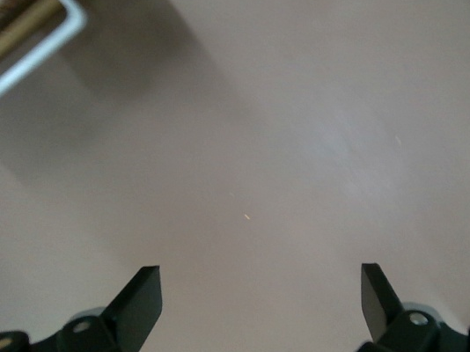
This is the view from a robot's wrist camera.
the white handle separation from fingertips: 13.0 in
